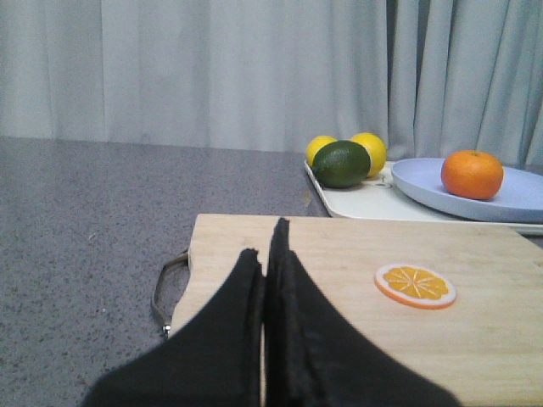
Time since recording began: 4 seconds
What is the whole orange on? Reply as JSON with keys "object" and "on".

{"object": "whole orange", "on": "light blue plate"}

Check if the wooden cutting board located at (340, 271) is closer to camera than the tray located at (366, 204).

Yes.

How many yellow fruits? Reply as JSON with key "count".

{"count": 2}

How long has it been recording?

It has been recording for 4 seconds.

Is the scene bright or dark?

Bright, evenly lit

